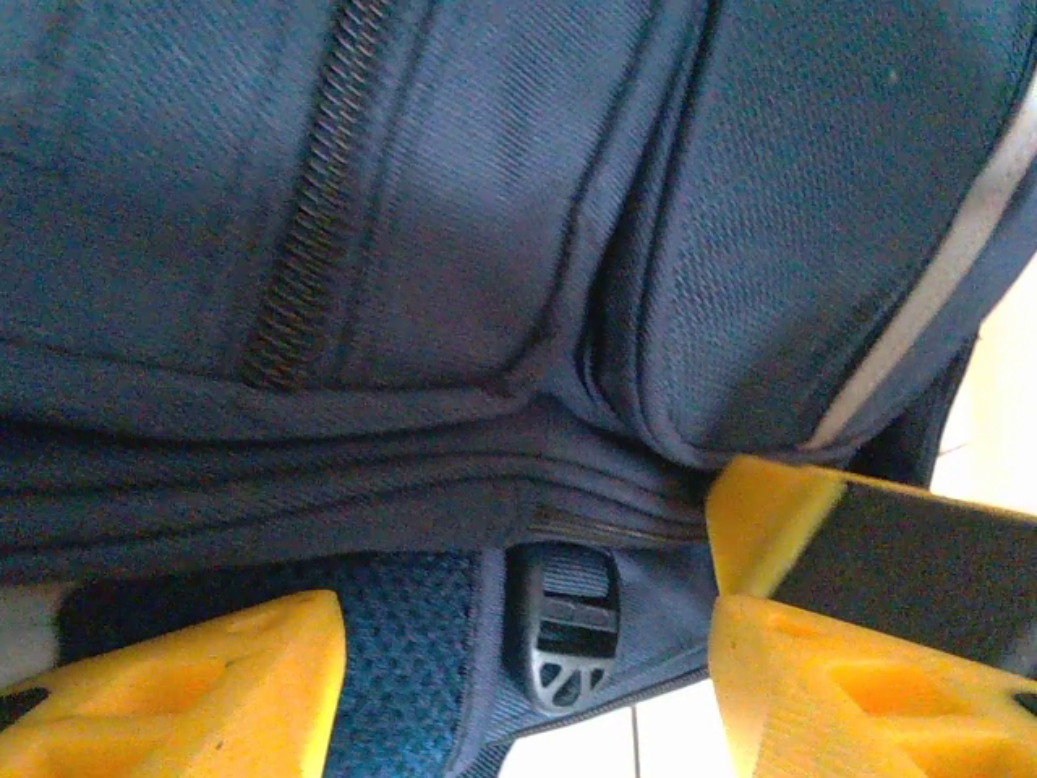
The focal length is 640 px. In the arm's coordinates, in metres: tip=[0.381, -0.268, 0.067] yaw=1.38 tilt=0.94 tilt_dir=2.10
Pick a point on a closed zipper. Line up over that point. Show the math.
Closed zipper: pixel (300, 243)
Spot straight below the gripper: (456, 608)
Gap right in the image ≈ -0.039 m
Gap up in the image ≈ 0.048 m
Image right, in the arm's axes = (cos(yaw), sin(yaw)) = (cos(1.38), sin(1.38)) = (0.190, 0.982)
Image up, in the arm's axes = (-sin(yaw), cos(yaw)) = (-0.982, 0.190)
Move = gap right × image right + gap up × image up = -0.039 × (0.190, 0.982) + 0.048 × (-0.982, 0.190) = (-0.055, -0.029) m
Goal = tip + move = (0.381, -0.268) + (-0.055, -0.029) = (0.326, -0.297) m
Distance to move = √((-0.055)² + (-0.029)²) = 0.062 m
Lined up already (within 0.02 m)? 0.062 ≥ 0.02, so no
